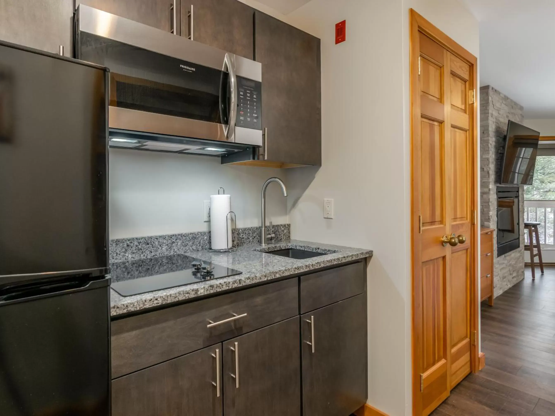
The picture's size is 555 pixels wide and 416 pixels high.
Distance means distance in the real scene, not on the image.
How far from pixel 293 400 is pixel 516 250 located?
15.1 ft

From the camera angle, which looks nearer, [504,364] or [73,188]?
[73,188]

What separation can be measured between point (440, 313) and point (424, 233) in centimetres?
56

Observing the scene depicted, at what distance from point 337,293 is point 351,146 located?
82cm

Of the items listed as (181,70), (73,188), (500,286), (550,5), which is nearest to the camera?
(73,188)

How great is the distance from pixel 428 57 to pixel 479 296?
171 centimetres

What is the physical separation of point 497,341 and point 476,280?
948mm

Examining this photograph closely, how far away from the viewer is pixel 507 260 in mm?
4384

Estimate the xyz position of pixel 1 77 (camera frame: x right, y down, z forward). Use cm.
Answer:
(-55, -26, 70)

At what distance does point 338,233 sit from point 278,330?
0.77 metres

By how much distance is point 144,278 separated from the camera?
1333 millimetres

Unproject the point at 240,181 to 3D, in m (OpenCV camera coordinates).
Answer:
(-0.23, -0.17, 2.13)

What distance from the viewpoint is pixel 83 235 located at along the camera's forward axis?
80cm

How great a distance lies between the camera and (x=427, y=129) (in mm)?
1866

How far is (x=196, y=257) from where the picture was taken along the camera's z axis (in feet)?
5.68

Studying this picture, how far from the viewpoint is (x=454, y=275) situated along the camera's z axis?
6.97 feet

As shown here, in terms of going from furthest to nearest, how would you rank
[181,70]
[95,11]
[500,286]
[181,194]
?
1. [500,286]
2. [181,194]
3. [181,70]
4. [95,11]

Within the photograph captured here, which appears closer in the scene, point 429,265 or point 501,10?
point 429,265

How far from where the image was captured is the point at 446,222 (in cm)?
201

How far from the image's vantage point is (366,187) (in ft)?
6.11

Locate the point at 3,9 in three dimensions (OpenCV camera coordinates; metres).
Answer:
(-0.82, -0.60, 1.06)

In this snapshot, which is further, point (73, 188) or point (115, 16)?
point (115, 16)

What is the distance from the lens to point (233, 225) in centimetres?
204
